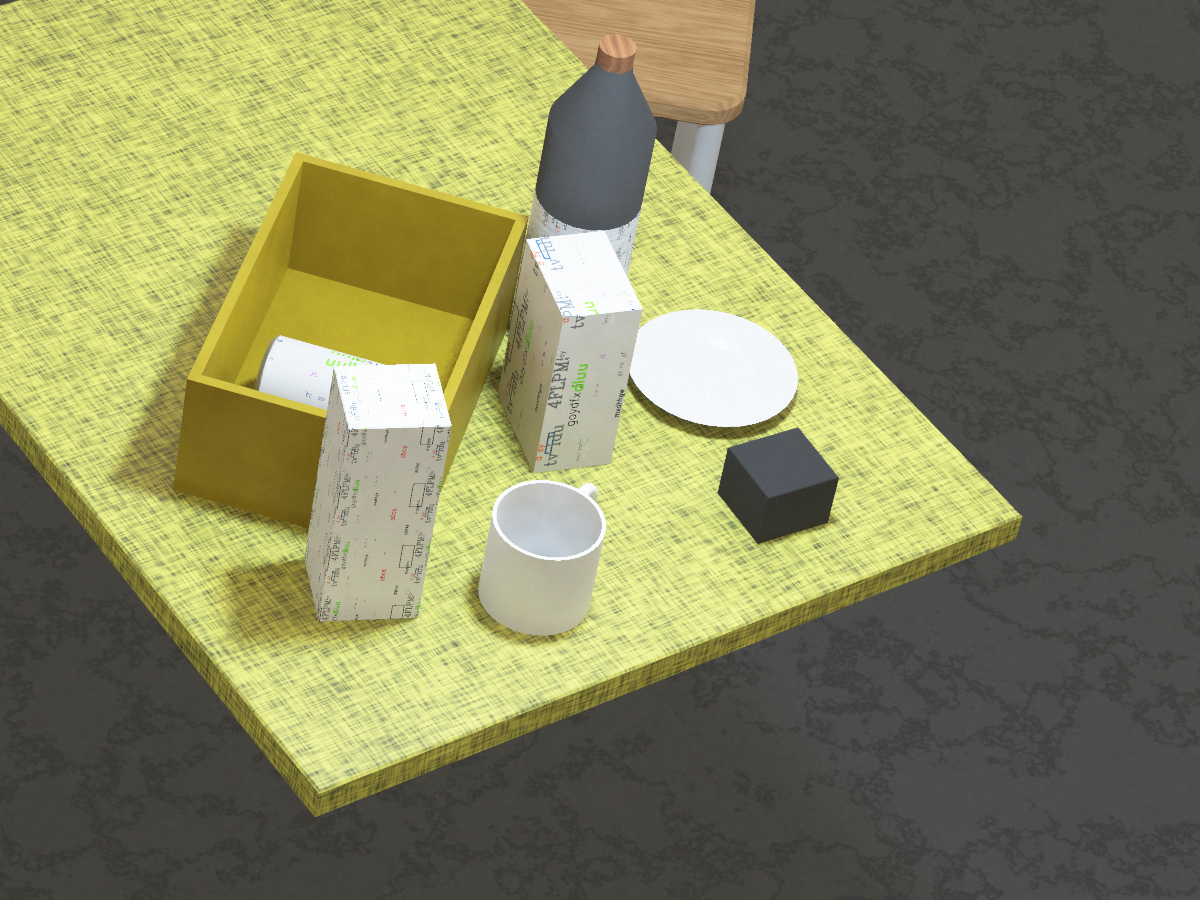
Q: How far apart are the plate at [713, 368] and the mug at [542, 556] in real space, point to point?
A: Approximately 1.2 feet.
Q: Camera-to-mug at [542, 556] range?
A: Approximately 12.3 feet.
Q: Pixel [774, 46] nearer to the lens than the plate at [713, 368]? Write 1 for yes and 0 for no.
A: 0
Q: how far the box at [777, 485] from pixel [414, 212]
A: Approximately 1.3 feet.
